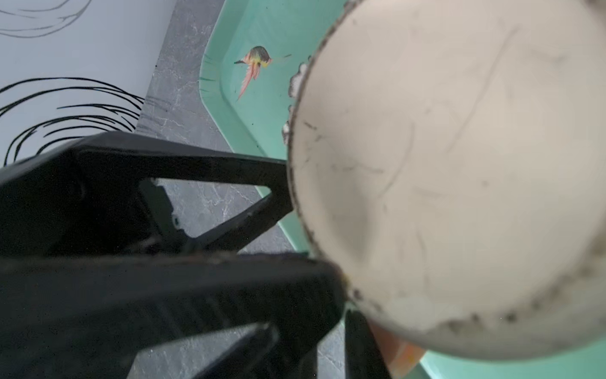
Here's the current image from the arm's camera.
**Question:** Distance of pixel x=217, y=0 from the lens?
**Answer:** I'd estimate 0.329 m.

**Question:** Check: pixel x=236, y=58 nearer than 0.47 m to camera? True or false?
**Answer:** True.

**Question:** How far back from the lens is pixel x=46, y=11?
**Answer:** Close to 0.409 m.

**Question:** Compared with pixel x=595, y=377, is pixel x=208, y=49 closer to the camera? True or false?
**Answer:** False.

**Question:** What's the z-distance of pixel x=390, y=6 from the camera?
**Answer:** Somewhere near 0.059 m.

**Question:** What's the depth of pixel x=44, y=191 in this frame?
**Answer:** Close to 0.091 m.

